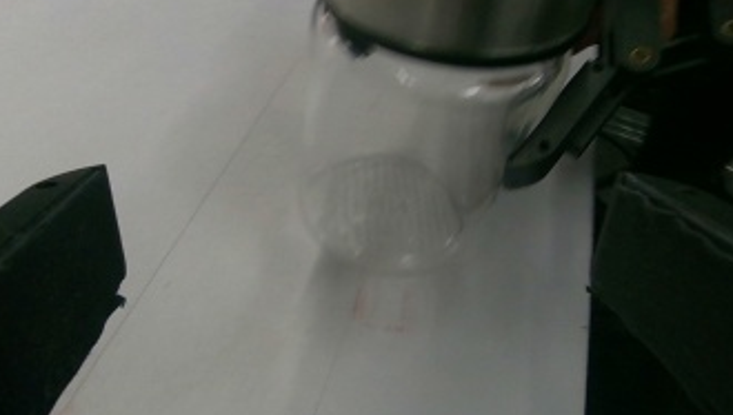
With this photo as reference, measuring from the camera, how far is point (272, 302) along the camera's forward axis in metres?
0.22

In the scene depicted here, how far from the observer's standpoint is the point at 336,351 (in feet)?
0.69

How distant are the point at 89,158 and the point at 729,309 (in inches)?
10.98

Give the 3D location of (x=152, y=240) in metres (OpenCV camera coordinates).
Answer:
(-0.106, 0.016, 0.230)

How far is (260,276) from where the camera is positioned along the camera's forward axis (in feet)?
0.75

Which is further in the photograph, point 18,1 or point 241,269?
point 18,1

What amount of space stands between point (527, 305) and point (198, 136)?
0.661ft

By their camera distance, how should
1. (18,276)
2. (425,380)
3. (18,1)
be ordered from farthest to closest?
(18,1), (425,380), (18,276)

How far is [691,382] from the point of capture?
0.230 ft

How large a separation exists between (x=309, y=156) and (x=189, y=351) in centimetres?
12.9

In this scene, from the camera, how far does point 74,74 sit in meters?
0.29

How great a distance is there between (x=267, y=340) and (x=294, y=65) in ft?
0.64

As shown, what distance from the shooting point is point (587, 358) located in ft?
0.75

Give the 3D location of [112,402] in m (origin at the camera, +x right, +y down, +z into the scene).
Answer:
(-0.102, 0.079, 0.182)

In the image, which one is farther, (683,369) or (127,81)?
(127,81)

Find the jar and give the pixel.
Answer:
[403, 132]

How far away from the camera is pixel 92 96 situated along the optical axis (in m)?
0.28

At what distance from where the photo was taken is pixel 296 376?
0.661 feet
